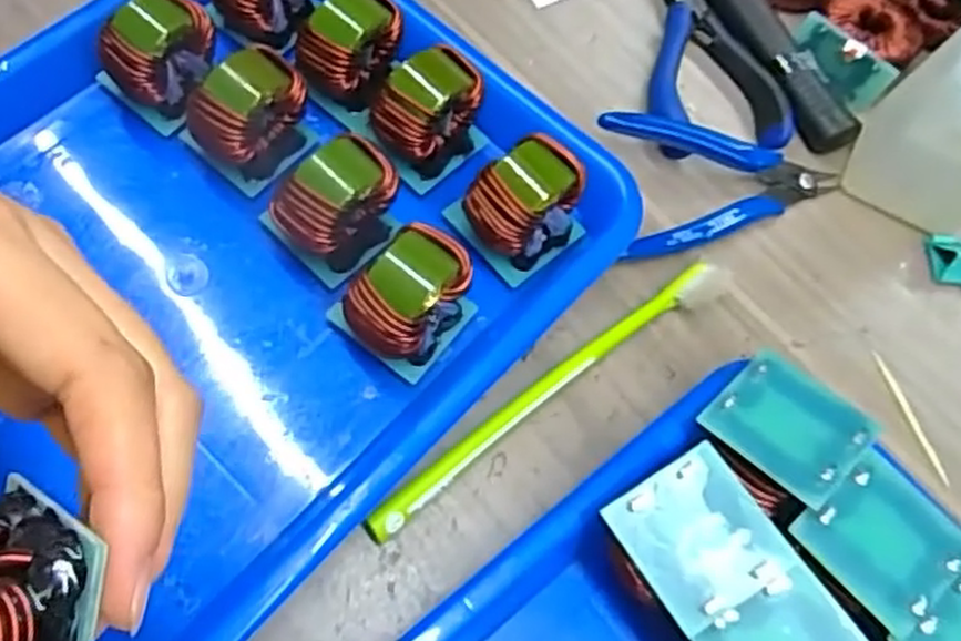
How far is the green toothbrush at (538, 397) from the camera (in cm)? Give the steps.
Edges: (369, 532), (709, 262)
Real size across the view ~ 17.7 cm
Apparent size = sqrt((709 - 369)**2 + (532 - 262)**2) = 434 px
Focal length ~ 840 px
Depth = focal length * real size / apparent size = 840 * 17.7 / 434 = 34.3 cm
